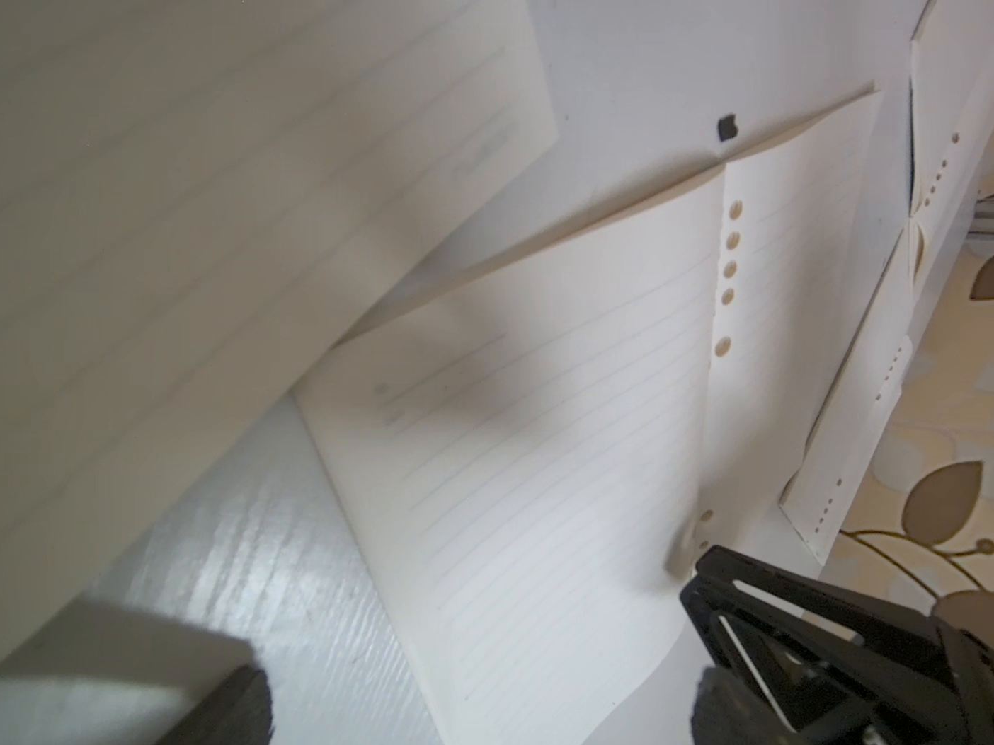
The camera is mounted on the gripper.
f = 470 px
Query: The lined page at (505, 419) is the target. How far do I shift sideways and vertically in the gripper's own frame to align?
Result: Right 0.6 centimeters, then up 3.4 centimeters.
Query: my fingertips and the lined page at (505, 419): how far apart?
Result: 5.8 centimeters.
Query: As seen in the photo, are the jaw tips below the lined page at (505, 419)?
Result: Yes.
